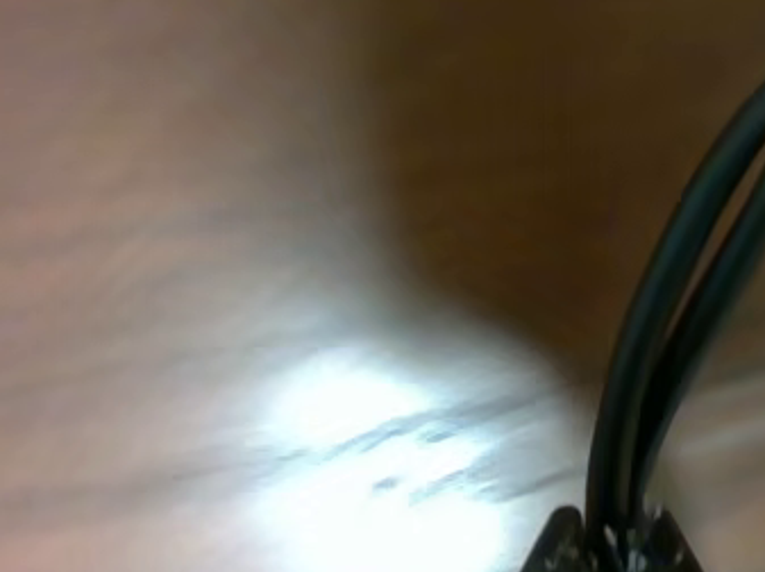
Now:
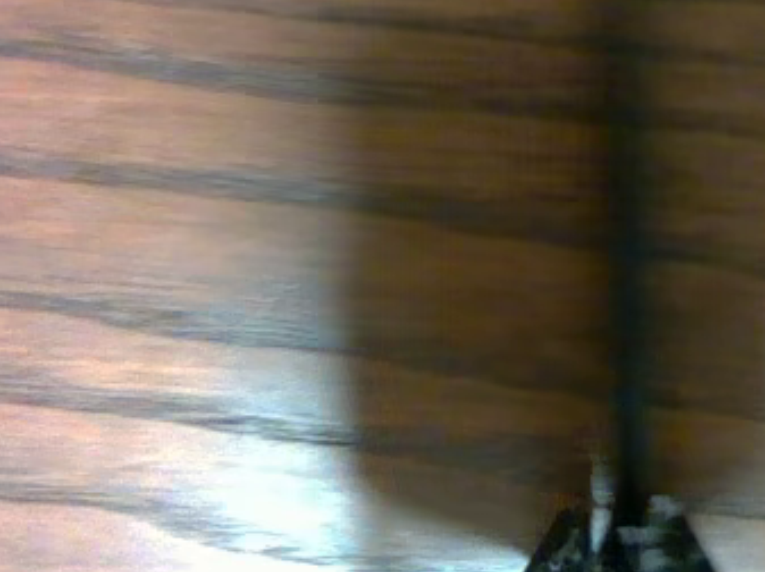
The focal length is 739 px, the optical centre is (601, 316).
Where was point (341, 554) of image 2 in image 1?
out of view
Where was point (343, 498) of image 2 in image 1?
out of view
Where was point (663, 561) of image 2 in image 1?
on the gripper
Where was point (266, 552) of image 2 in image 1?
out of view
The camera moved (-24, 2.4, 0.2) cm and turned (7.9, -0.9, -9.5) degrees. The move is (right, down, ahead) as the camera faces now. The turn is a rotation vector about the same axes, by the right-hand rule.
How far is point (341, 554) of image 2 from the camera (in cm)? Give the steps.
Same point in image 1: out of view, so can't triangulate
Depth ≈ 9.7 cm
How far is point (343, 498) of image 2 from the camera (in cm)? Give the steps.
Same point in image 1: out of view, so can't triangulate
Depth ≈ 9.4 cm
